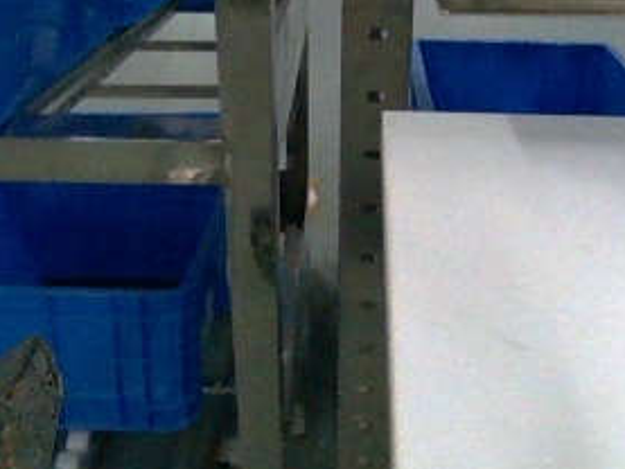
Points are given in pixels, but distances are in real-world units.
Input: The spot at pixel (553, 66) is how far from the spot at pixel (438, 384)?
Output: About 122.0 cm apart.
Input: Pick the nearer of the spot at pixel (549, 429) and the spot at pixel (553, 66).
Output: The spot at pixel (549, 429) sits closer.
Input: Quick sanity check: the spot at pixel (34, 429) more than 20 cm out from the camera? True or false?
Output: false
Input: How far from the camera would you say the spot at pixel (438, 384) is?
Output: Roughly 37.6 cm from the viewpoint.
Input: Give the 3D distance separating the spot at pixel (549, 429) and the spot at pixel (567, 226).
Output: It comes to 14.2 cm.
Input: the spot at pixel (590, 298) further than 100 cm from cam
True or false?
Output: false
